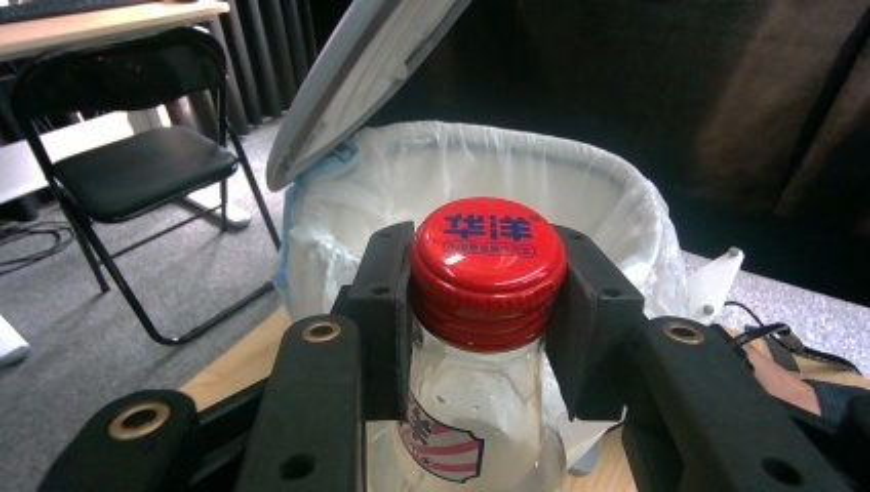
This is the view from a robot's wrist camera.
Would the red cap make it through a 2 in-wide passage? Yes.
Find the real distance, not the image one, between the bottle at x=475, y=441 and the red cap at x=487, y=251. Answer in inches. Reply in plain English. About 1.6 in, straight-line.
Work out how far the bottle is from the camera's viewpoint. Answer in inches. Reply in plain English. Depth: 3.7 in.
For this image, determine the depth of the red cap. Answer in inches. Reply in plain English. I'd estimate 3.5 in.
